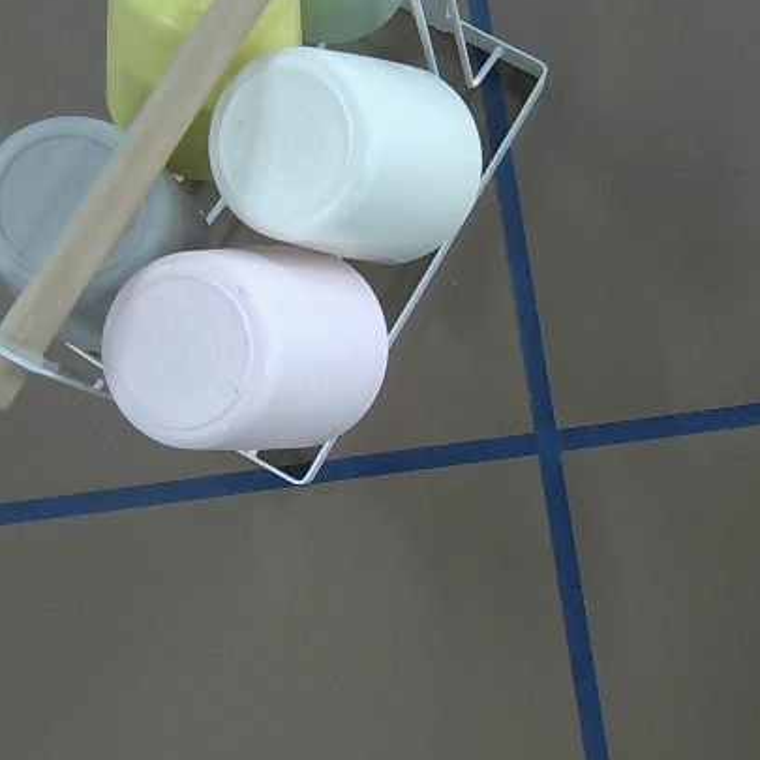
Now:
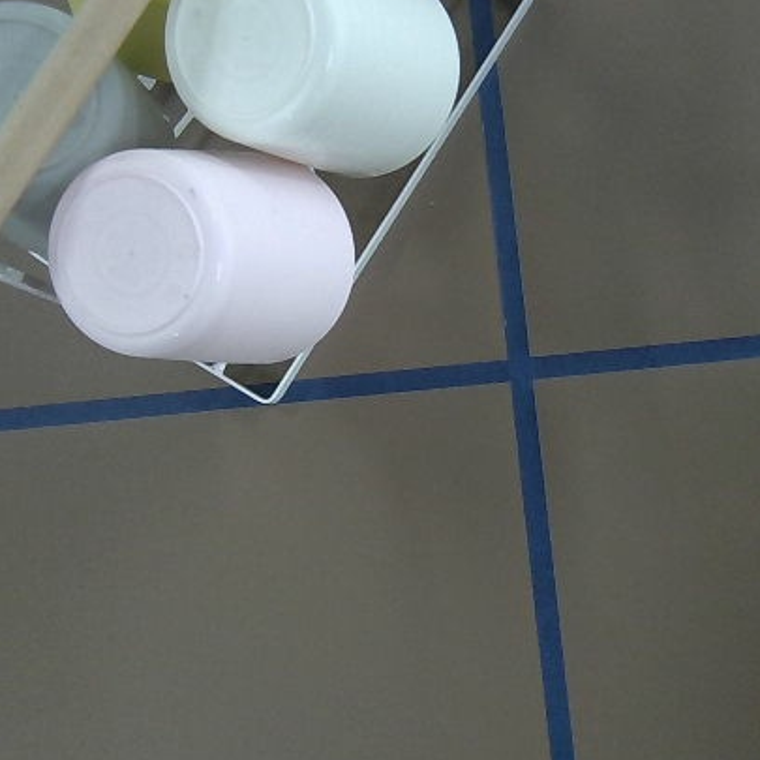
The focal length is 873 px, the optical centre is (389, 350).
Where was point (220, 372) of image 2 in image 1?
[254, 456]
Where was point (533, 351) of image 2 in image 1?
[559, 424]
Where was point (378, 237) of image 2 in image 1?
[403, 317]
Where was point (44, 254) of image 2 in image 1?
[96, 353]
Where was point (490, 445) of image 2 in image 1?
[522, 518]
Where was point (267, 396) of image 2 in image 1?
[300, 477]
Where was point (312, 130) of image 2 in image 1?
[349, 226]
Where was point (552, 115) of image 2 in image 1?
[566, 195]
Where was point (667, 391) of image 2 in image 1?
[693, 459]
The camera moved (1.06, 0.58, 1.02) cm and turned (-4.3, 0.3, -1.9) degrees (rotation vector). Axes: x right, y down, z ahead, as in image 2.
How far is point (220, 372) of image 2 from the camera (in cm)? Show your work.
Match in image 1: (254, 456)
Lens distortion: small
With the camera's turn undone = (254, 456) rotated by (4.3, -0.3, 1.9) degrees = (248, 385)
Parallax in x = 248 − 220 = 28 px
Pixels from centre = 248 − 389 = -141 px
Depth = (focal length × move right − pixels from centre × move ahead) / parallax = (873 × 1.06 − (-141) × 1.02) / 28 = (925.38 − (-143.82)) / 28 = 1069.2 / 28 = 38.2 cm
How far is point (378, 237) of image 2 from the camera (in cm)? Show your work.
Match in image 1: (403, 317)
Lens distortion: small
With the camera's turn undone = (403, 317) rotated by (4.3, -0.3, 1.9) degrees = (401, 252)
Parallax in x = 401 − 378 = 23 px
Pixels from centre = 401 − 389 = 12 px
Depth = (focal length × move right − pixels from centre × move ahead) / parallax = (873 × 1.06 − 12 × 1.02) / 23 = (925.38 − 12.24) / 23 = 913.14 / 23 = 39.7 cm
